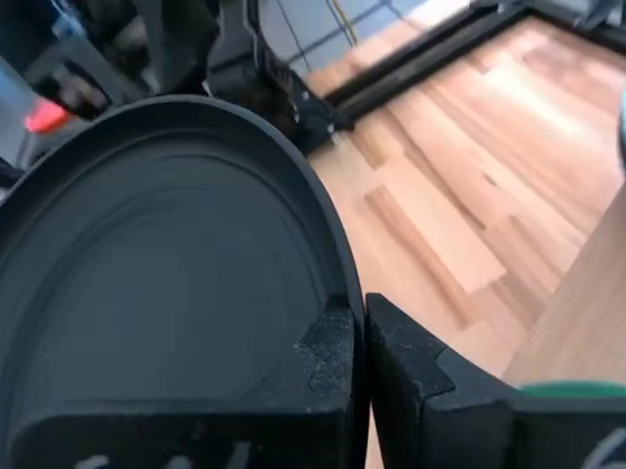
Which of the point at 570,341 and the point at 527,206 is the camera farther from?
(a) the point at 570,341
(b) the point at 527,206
(b) the point at 527,206

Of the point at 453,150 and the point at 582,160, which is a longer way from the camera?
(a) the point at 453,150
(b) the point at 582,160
(a) the point at 453,150

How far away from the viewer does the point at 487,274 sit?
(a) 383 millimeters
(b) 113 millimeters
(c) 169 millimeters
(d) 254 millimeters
(a) 383 millimeters

